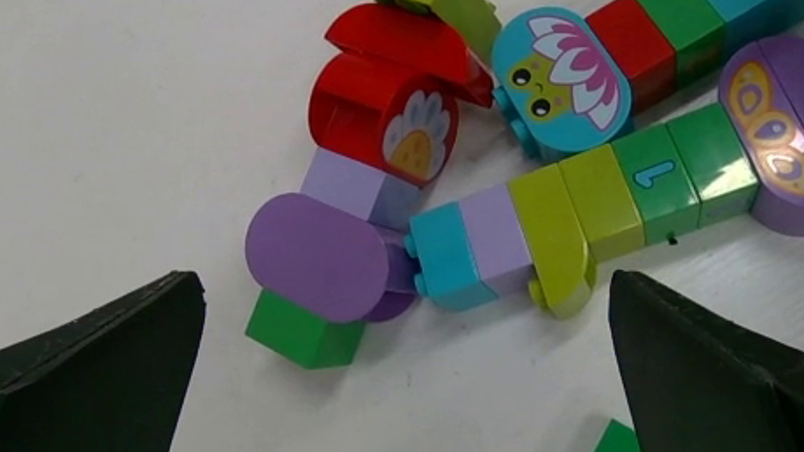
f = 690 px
the green brick @ (720, 170) offset from gripper (L/R): 10.1 cm right.
range to the yellow-green brick @ (603, 202) from gripper tips: 10.5 cm.
